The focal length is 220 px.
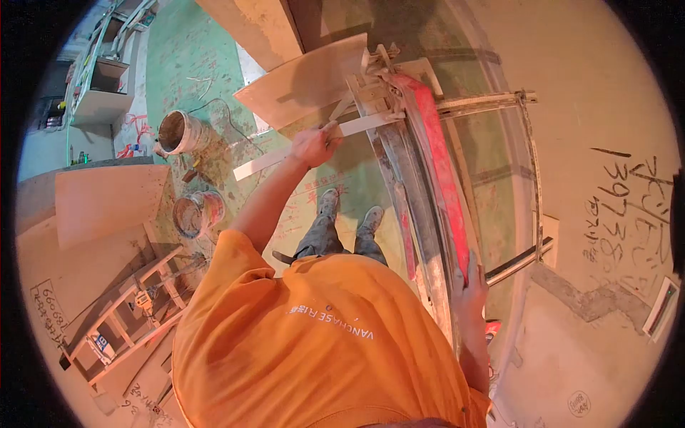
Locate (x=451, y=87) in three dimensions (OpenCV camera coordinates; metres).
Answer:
(0.743, -1.012, 1.277)

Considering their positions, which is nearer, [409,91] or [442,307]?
[409,91]

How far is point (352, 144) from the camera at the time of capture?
4.465ft

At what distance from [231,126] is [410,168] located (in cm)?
135.0

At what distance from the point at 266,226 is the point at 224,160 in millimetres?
1249

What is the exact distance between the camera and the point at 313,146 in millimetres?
498

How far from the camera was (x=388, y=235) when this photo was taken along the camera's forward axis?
1.517 metres

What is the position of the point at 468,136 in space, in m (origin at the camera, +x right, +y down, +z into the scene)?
(0.885, -0.654, 1.392)

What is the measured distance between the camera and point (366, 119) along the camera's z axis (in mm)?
548

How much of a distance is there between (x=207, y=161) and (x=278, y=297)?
1.541 metres

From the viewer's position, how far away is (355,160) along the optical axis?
1.424 m

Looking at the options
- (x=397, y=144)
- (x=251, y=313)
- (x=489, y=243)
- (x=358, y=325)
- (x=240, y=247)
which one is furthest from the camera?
(x=489, y=243)

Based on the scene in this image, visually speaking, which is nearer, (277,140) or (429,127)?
(429,127)

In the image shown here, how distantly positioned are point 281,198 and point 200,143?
50.01 inches

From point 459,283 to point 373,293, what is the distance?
22.3 cm

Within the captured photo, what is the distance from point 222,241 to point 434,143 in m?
0.422

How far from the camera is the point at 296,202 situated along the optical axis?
4.711 ft

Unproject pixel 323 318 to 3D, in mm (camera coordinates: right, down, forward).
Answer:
(-34, 114, 242)

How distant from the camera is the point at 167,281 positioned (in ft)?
4.070

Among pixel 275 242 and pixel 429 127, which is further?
pixel 275 242

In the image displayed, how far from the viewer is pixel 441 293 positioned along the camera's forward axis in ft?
2.277

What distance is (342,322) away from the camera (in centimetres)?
24.7

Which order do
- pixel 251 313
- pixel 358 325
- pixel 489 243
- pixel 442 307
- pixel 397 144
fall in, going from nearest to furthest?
1. pixel 251 313
2. pixel 358 325
3. pixel 397 144
4. pixel 442 307
5. pixel 489 243
